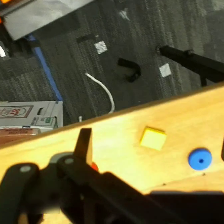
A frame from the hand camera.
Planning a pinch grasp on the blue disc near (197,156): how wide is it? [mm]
37

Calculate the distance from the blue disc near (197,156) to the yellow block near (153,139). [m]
0.080

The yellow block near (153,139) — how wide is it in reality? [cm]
3.6

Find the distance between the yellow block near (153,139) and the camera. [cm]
36.8

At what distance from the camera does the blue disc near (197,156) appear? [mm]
385

